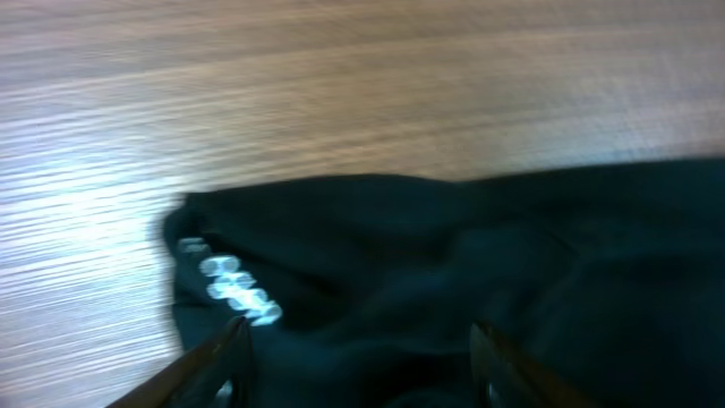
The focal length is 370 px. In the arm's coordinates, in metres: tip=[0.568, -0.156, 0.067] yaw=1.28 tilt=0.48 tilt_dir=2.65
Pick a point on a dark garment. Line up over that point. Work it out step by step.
Dark garment: at (572, 255)
Going straight down, the gripper lands at: (344, 282)
Gap right in the picture ≈ 0.114 m
Gap up in the picture ≈ 0.011 m
Picture right, in the arm's axes = (cos(yaw), sin(yaw)) = (cos(1.28), sin(1.28)) = (0.287, 0.958)
Picture up, in the arm's axes = (-sin(yaw), cos(yaw)) = (-0.958, 0.287)
Move = gap right * picture right + gap up * picture up = 0.114 * (0.287, 0.958) + 0.011 * (-0.958, 0.287) = (0.022, 0.112) m
Target = tip + move = (0.568, -0.156) + (0.022, 0.112) = (0.590, -0.044) m
Distance to move = sqrt(0.022^2 + 0.112^2) = 0.114 m
Lined up before moving (within 0.02 m)? 0.114 >= 0.02, so no
